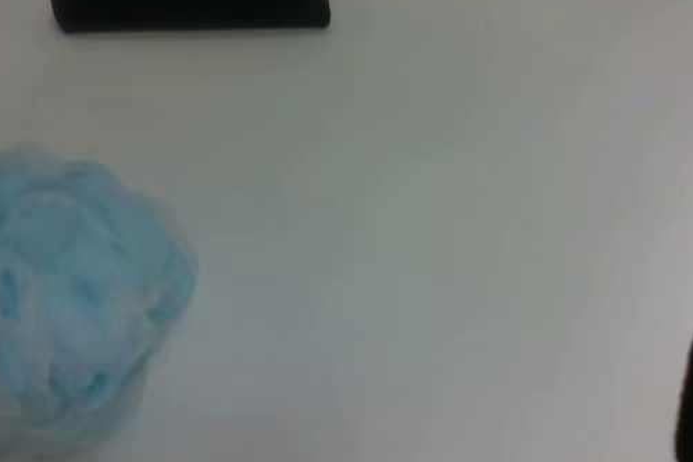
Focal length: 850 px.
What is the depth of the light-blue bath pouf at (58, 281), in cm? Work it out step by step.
Actual span ≈ 12.2 cm
Opposite edges: (58, 160), (58, 455)
Apparent span = 455 − 160 = 295 px
Depth = focal length × actual span / apparent span = 850 × 12.2 / 295 = 35.2 cm
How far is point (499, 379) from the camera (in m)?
0.397
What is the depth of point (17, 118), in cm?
50.6
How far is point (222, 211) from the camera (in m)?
0.461
